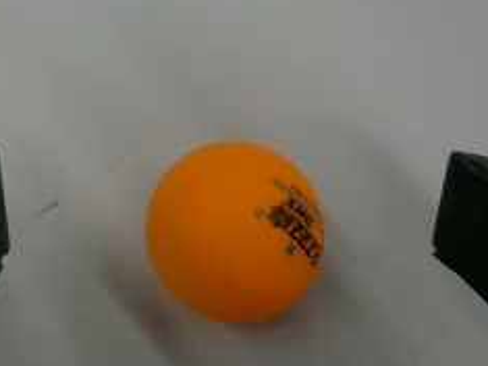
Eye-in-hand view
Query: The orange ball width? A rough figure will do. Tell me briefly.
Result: The estimated width of the orange ball is 4 centimetres.
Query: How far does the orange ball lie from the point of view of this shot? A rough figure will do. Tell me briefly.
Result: The estimated depth of the orange ball from the camera is 9 centimetres.
